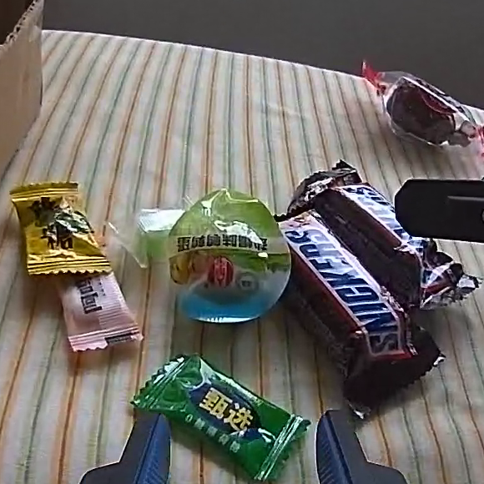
Question: Which way would a fan aimed from the red-ended cake at the pink candy at column 98, row 313 push the air, right or left as seen by the camera?
[1] right [2] left
Answer: 2

Question: Treating the picture as a map oriented with north at the top, which is further south: the red-ended cake or the green candy at column 219, row 415?
[1] the green candy [2] the red-ended cake
Answer: 1

Question: With one ping from a sonar on the camera, would it pick up the echo off the pink candy at column 98, row 313 after the one off the red-ended cake?
[1] no [2] yes
Answer: 1

Question: Flicking between left and right images of a stereo camera here, which would appear to jump less: the green candy at column 219, row 415 or the red-ended cake?
[1] the green candy [2] the red-ended cake
Answer: 2

Question: Should I advise someone starting from the green candy at column 219, row 415 to search to the left in the image for the red-ended cake?
[1] yes [2] no
Answer: 2

Question: Moving rightward in the image from the pink candy at column 98, row 313, is the gripper heading toward or away from the green candy at column 219, row 415?
[1] away from [2] toward
Answer: 2

